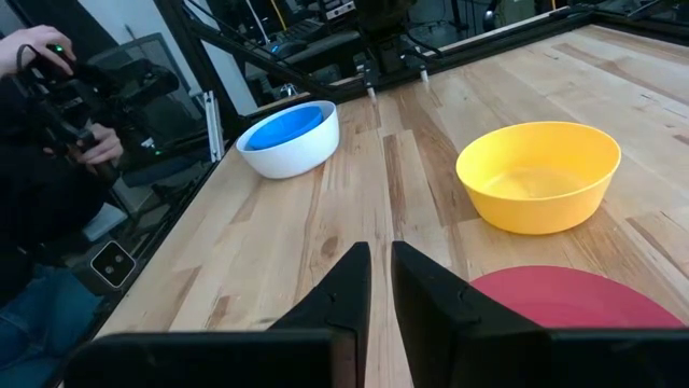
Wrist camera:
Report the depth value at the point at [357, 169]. 0.469 metres
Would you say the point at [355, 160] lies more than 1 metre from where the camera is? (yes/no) no
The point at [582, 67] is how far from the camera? 0.504 metres
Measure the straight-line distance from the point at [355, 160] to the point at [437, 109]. 0.162 metres
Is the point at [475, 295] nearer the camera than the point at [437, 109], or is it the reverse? the point at [475, 295]
